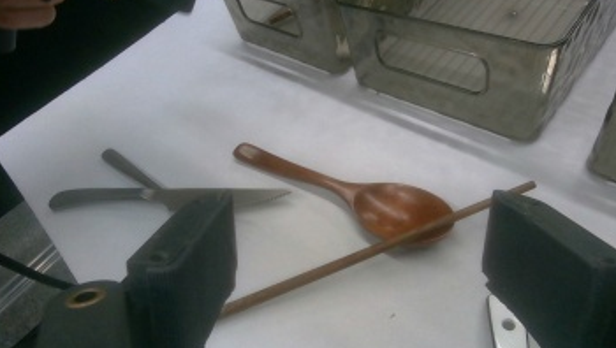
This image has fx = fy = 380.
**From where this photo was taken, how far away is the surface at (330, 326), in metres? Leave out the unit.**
0.21

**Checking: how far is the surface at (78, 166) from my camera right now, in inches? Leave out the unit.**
15

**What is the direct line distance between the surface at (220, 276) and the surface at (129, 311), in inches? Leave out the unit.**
1

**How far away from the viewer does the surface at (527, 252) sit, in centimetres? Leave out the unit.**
8

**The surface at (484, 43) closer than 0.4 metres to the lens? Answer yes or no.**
Yes.

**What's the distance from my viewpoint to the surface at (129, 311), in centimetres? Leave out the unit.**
6

